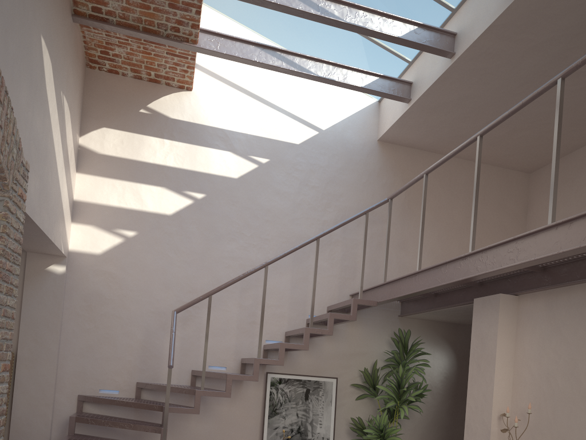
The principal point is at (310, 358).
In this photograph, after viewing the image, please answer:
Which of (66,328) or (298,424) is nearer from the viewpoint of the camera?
(66,328)

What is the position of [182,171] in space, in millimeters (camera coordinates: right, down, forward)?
(-1481, -2175, 6016)

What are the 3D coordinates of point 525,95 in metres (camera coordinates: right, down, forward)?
(2.24, -2.74, 5.41)

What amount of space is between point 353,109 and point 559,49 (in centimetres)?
262

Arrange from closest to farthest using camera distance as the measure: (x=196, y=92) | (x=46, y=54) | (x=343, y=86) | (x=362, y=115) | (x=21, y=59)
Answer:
(x=21, y=59), (x=46, y=54), (x=343, y=86), (x=196, y=92), (x=362, y=115)

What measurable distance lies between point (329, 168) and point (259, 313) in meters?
2.04

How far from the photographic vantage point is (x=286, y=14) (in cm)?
578

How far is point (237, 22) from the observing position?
6.19 m

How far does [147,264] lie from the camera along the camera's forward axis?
19.4ft

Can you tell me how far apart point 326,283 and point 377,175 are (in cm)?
159

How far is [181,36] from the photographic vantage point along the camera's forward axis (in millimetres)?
5082

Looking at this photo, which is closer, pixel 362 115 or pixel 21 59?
pixel 21 59

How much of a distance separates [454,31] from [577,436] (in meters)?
3.93

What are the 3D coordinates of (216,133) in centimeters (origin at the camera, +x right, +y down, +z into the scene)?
(-112, -265, 612)

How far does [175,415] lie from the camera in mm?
5981

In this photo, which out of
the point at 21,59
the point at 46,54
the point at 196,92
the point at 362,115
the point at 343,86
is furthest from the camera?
the point at 362,115

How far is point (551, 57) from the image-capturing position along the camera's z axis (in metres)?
4.75

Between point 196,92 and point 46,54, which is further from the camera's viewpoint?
point 196,92

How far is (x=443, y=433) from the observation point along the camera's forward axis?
22.8 feet

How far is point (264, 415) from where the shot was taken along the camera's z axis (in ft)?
20.1

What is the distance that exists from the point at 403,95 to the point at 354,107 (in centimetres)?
98

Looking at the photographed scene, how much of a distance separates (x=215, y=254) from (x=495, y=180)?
4024 millimetres

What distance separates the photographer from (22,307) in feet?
17.9
